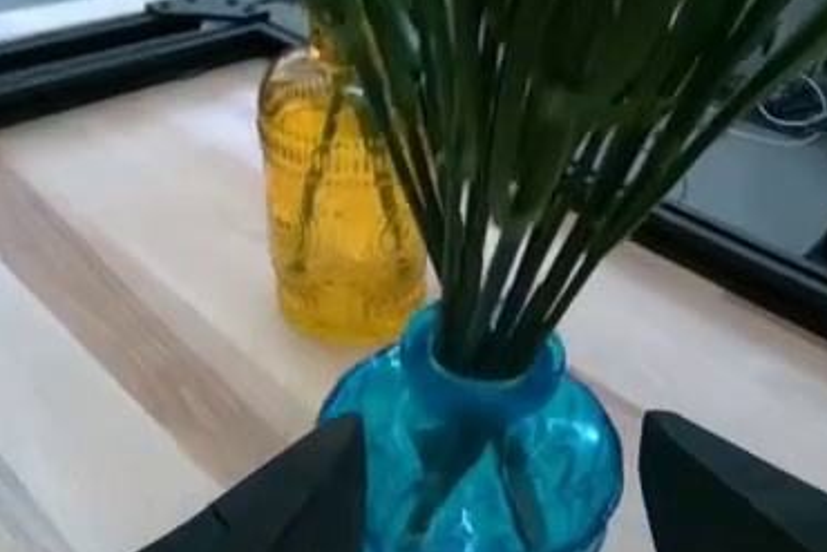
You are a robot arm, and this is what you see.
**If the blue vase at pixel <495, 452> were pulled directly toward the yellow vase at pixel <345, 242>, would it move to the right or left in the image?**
left

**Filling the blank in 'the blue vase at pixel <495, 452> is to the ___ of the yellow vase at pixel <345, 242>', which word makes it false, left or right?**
left

